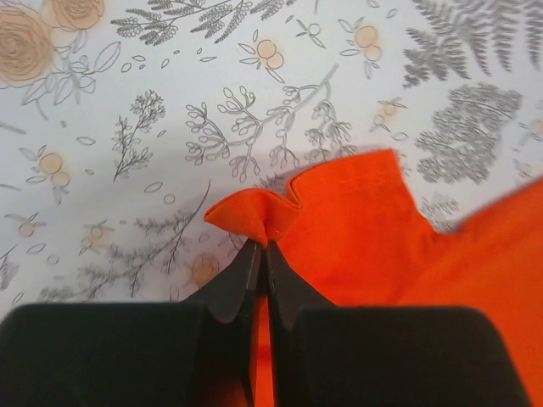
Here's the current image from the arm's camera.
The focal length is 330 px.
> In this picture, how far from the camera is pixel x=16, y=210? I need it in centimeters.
Approx. 19.1 cm.
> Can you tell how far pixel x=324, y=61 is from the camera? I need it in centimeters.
Approx. 18.9 cm.
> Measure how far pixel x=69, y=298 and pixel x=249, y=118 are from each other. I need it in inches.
Approx. 6.0 in.
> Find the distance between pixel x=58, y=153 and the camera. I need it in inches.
Approx. 7.4 in.
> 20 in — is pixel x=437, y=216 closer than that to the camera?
Yes.
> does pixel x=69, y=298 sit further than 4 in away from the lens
Yes.
